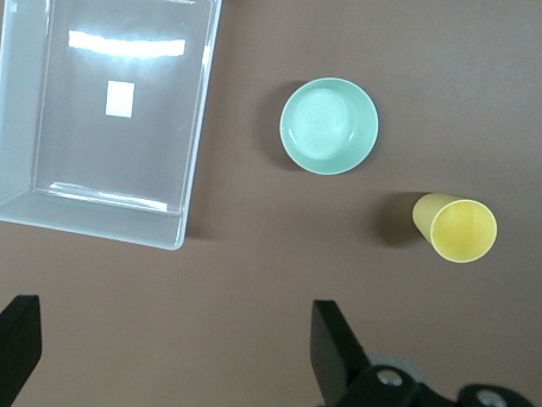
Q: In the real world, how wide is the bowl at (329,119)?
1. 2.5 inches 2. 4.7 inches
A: 2. 4.7 inches
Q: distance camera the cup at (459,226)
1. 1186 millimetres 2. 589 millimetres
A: 2. 589 millimetres
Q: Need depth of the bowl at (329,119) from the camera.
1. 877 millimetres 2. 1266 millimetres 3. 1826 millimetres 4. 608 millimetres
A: 4. 608 millimetres
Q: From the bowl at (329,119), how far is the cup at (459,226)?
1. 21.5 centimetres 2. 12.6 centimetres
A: 1. 21.5 centimetres
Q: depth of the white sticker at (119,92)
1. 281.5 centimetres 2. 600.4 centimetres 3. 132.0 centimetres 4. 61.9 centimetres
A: 4. 61.9 centimetres
